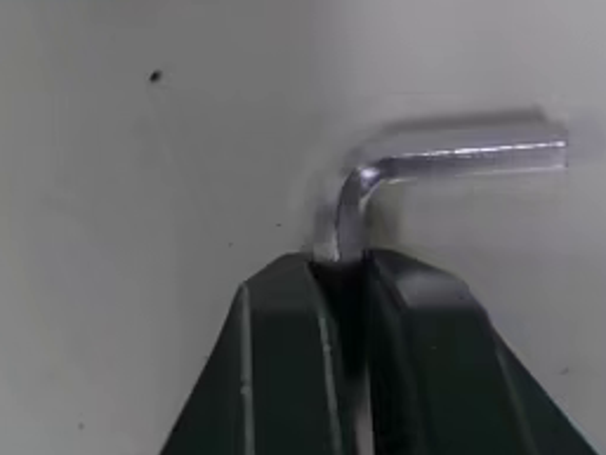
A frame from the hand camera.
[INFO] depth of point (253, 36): 10.0 centimeters.
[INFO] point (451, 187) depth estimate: 10.1 centimeters.
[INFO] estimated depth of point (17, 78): 10.0 centimeters.
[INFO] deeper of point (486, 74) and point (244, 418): Point (486, 74).
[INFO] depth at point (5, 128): 10.0 centimeters.
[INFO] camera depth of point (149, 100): 10.0 centimeters.
